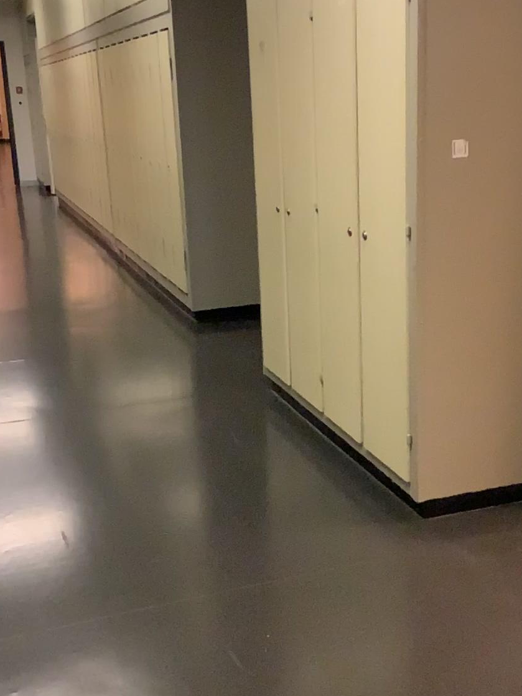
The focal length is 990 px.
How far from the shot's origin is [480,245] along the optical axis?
10.1ft

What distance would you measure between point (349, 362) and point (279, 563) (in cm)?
90

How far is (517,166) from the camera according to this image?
308 cm

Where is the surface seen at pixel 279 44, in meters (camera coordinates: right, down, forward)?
(0.08, -1.23, 4.02)

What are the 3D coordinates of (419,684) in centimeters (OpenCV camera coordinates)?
(38, 81, 237)

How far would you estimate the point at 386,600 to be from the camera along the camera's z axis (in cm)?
277

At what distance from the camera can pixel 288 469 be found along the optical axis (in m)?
3.77

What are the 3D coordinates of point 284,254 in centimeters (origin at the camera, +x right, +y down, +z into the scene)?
(10, -40, 425)

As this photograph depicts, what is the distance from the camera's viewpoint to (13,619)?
9.10 feet

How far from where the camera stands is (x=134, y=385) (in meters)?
4.88

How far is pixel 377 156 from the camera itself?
10.5 feet

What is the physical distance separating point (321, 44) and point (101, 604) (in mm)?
2060

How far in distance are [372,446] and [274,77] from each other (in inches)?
64.4

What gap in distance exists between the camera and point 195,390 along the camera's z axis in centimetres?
476

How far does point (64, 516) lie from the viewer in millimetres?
3429
